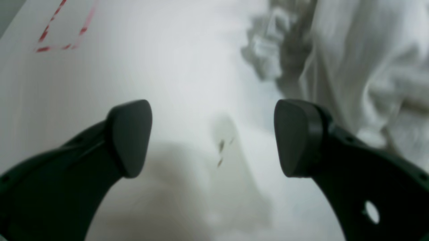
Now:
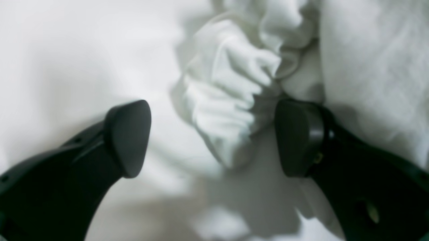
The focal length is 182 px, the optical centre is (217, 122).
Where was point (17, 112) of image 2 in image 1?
[188, 66]
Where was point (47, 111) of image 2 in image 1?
[202, 66]
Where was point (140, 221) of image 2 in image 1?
[248, 117]
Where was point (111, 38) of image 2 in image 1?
[234, 37]
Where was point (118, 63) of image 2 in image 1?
[237, 48]
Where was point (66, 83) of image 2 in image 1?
[211, 55]
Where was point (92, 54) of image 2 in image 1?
[224, 43]
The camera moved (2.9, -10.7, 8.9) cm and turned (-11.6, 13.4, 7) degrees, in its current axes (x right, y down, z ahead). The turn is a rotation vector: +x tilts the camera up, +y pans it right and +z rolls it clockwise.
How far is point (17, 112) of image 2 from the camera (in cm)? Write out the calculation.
Same point in image 1: (188, 66)
Lens distortion: too large to triangulate
Depth ≈ 11.9 cm
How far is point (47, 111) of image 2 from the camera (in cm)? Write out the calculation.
Same point in image 1: (202, 66)
Lens distortion: small
With the camera's turn undone = (202, 66) rotated by (11.6, -13.4, -7) degrees = (143, 23)
Parallax in x = 143 − 47 = 96 px
Pixels from centre = 143 − 217 = -74 px
Depth = (focal length × move right − pixels from centre × move ahead) ÷ parallax = (182 × 2.9 − (-74) × 8.9) ÷ 96 = (527.8 − (-658.6)) ÷ 96 = 1186.4 ÷ 96 = 12.4 cm
